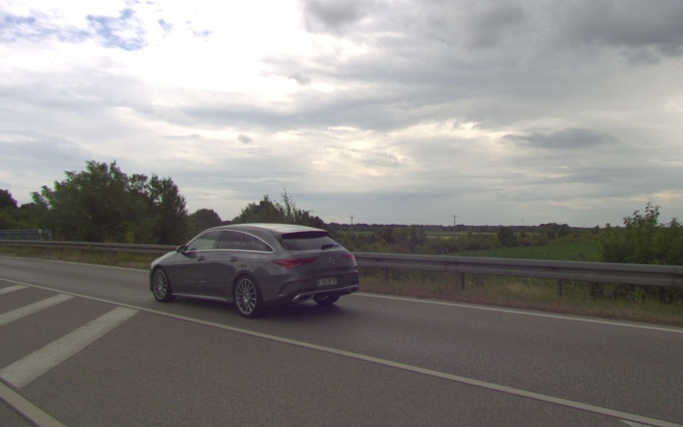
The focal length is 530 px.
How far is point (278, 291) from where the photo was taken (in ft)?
24.8

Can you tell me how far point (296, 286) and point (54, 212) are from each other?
28.5 metres

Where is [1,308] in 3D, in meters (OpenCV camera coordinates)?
(-6.17, 1.68, 9.94)

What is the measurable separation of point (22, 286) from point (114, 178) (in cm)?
2139

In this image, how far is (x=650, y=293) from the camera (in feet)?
29.0

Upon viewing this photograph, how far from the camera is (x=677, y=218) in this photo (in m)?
9.44

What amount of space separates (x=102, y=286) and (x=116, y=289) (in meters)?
0.80

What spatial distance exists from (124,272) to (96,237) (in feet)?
38.4

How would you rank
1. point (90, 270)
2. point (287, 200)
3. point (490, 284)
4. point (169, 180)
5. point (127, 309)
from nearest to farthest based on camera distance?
1. point (127, 309)
2. point (490, 284)
3. point (90, 270)
4. point (287, 200)
5. point (169, 180)

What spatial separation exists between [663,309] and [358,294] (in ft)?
15.4

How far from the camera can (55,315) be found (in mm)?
8974

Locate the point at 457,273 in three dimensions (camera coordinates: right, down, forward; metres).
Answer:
(2.25, 1.13, 10.25)

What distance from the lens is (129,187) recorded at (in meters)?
34.7

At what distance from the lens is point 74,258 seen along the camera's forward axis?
79.8ft

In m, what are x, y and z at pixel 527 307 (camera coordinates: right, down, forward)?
(3.06, 1.50, 8.60)

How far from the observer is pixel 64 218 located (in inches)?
1131

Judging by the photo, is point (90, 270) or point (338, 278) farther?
point (90, 270)

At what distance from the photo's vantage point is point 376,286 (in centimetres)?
662

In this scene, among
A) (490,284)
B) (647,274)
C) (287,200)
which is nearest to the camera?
(647,274)

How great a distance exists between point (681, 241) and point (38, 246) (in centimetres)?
2847

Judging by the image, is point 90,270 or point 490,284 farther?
point 90,270

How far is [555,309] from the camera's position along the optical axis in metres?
8.27
